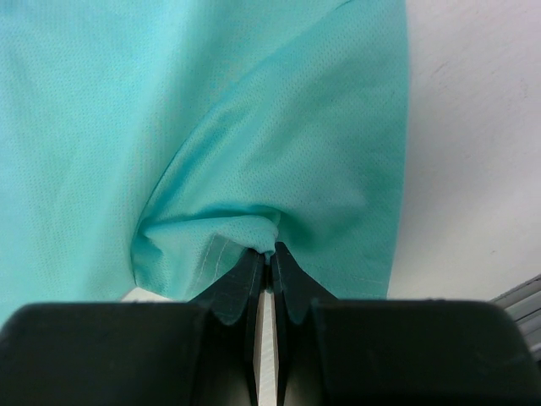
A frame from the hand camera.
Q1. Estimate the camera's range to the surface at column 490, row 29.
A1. 0.135 m.

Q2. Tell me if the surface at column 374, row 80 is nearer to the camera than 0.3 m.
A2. Yes.

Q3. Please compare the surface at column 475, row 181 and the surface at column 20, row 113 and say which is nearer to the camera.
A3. The surface at column 20, row 113.

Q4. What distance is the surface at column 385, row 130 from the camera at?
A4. 0.139 m.

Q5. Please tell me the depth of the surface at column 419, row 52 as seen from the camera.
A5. 0.138 m.

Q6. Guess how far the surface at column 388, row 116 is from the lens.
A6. 0.138 m.

